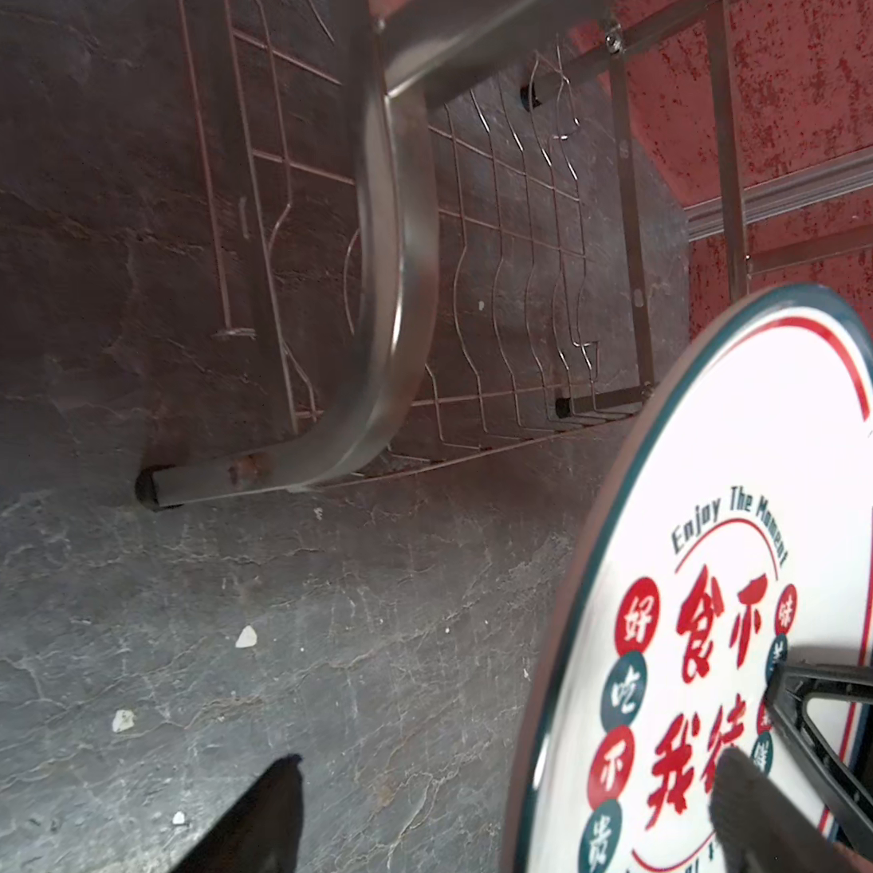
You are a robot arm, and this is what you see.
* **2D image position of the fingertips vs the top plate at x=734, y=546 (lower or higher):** lower
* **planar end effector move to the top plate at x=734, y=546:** right 6.3 cm and up 0.3 cm
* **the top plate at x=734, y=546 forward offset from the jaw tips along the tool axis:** 6.3 cm
